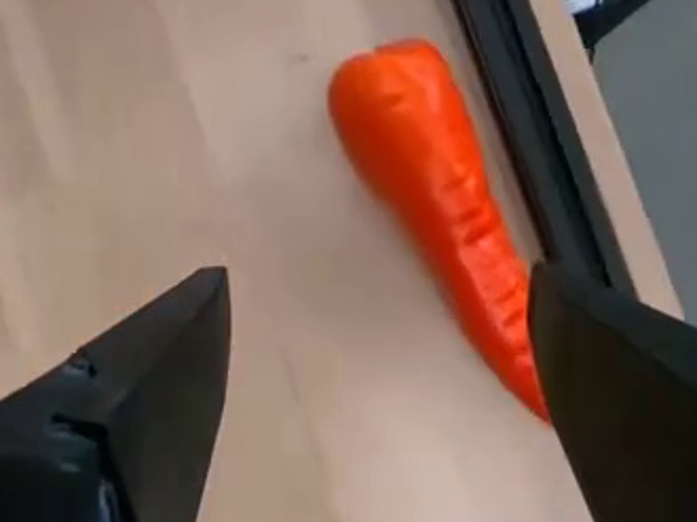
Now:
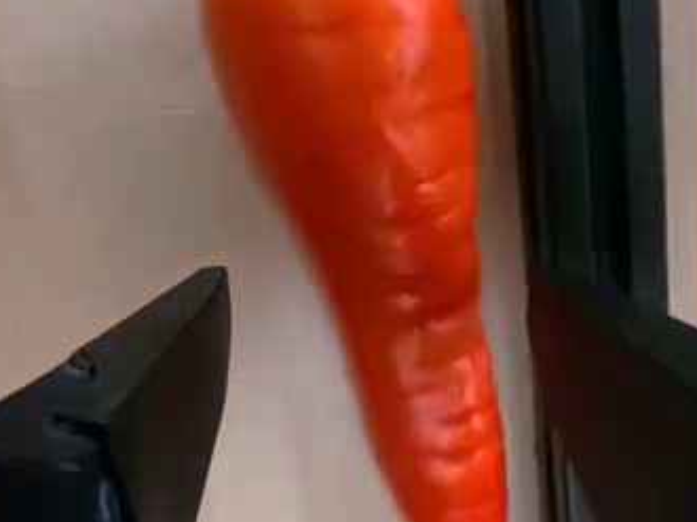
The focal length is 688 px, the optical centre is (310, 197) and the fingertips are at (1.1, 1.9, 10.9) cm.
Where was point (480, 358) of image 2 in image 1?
[511, 260]
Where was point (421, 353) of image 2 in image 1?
[476, 258]
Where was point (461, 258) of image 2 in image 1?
[486, 204]
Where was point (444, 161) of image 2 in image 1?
[462, 154]
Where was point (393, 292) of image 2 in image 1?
[454, 226]
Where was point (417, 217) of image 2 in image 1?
[456, 183]
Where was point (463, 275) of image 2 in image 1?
[489, 213]
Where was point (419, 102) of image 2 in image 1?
[442, 127]
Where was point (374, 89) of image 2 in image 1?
[419, 125]
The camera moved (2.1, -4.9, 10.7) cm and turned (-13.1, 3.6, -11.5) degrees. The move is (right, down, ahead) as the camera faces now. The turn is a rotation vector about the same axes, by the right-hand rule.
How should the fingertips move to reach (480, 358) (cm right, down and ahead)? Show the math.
Same point in image 1: (511, 260)
Lens distortion: small
Without the rotation = (511, 260) rotated by (13.1, -3.6, 11.5) degrees = (464, 137)
Parallax in y = 137 - 358 = -221 px
Pixels from centre = 137 - 197 = -60 px
Depth = (focal length × move down - pixels from centre × move ahead) / parallax = (688 × (-4.9) - (-60) × 10.7) / (-221) = (-3371.2 - (-642)) / (-221) = -2729.2 / (-221) = 12.3 cm
Right of the camera = (x - centre x) × depth / focal length = (480 - 310) × 12.3 / 688 = 3.0 cm
Down from the camera = (y - centre y) × depth / focal length = (358 - 197) × 12.3 / 688 = 2.9 cm
From the fingertips = (right, down, depth) - fingertips = (3.0, 2.9, 12.3) - (1.1, 1.9, 10.9) = (1.9, 1.0, 1.4) cm
Between the fingers? maybe
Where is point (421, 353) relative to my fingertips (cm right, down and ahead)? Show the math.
Same point in image 1: (476, 258)
Lens distortion: small
Without the rotation = (476, 258) rotated by (13.1, -3.6, 11.5) degrees = (432, 129)
Parallax in y = 129 - 353 = -224 px
Pixels from centre = 129 - 197 = -68 px
Depth = (focal length × move down - pixels from centre × move ahead) / parallax = (688 × (-4.9) - (-68) × 10.7) / (-224) = (-3371.2 - (-727.6)) / (-224) = -2643.6 / (-224) = 11.8 cm
Right of the camera = (x - centre x) × depth / focal length = (421 - 310) × 11.8 / 688 = 1.9 cm
Down from the camera = (y - centre y) × depth / focal length = (353 - 197) × 11.8 / 688 = 2.7 cm
From the fingertips = (right, down, depth) - fingertips = (1.9, 2.7, 11.8) - (1.1, 1.9, 10.9) = (0.8, 0.8, 0.9) cm
Between the fingers? maybe
